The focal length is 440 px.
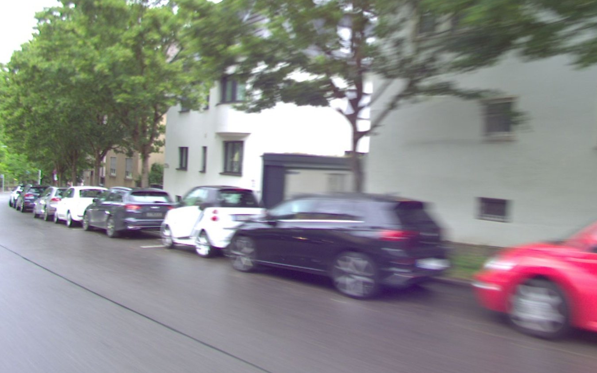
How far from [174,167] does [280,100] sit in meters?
15.4

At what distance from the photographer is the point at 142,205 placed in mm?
12913

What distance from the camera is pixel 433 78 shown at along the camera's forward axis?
28.7ft

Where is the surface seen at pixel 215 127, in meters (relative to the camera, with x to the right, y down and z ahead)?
(-3.71, -2.59, 20.15)

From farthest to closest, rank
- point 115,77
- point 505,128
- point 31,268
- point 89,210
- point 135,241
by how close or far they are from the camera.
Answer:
point 115,77, point 89,210, point 135,241, point 505,128, point 31,268

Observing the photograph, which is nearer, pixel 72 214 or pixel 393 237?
pixel 393 237

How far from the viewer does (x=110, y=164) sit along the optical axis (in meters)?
37.3

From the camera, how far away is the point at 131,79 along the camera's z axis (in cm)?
1521

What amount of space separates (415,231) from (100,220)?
1062 centimetres

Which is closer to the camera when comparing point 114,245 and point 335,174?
point 114,245

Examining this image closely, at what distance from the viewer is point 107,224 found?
13529mm

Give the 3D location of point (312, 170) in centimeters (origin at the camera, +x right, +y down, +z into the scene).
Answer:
(57, -58, 1698)

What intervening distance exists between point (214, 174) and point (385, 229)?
16.2 m

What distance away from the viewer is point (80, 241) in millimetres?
12361

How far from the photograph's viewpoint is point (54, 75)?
1632 cm

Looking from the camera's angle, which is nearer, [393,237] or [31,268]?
[393,237]

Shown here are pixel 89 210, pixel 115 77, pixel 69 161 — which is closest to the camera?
pixel 89 210

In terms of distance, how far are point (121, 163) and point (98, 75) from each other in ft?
68.5

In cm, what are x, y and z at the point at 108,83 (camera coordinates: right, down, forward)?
(-608, -323, 1472)

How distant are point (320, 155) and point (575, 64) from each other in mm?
10601

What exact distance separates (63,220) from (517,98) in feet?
52.9

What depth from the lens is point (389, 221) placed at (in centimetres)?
581

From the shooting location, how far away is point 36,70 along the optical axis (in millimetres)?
16082
